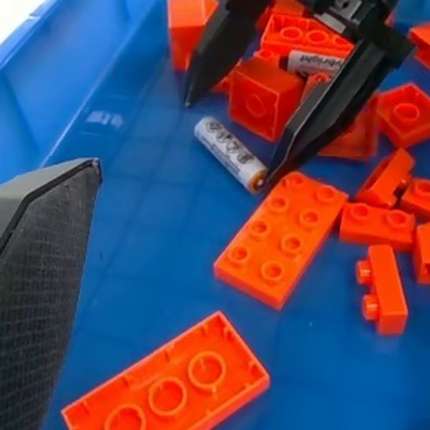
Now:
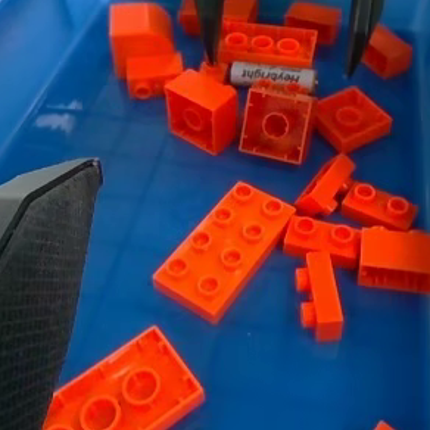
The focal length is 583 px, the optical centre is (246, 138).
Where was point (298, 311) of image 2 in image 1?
[360, 303]
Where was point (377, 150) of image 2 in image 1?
out of view
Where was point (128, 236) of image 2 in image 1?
[188, 223]
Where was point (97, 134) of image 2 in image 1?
[155, 123]
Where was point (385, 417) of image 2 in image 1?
out of view
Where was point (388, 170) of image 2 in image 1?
out of view
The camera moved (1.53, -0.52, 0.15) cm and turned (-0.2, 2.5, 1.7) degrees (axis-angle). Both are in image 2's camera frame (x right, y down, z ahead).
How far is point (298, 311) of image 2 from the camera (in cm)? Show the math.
In image 1: (360, 303)
Lens distortion: small
Without the rotation = (360, 303) rotated by (0.2, -2.5, -1.7) degrees = (338, 296)
Disparity in x = 338 - 298 = 40 px
Pixels from centre = 338 - 246 = 92 px
Depth = (focal length * move right - pixels from centre * move ahead) / disparity = (583 * 1.53 - 92 * 0.15) / 40 = (891.99 - 13.8) / 40 = 878.19 / 40 = 22.0 cm
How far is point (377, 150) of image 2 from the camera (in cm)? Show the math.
In image 1: out of view, so can't triangulate
Depth ≈ 27.6 cm
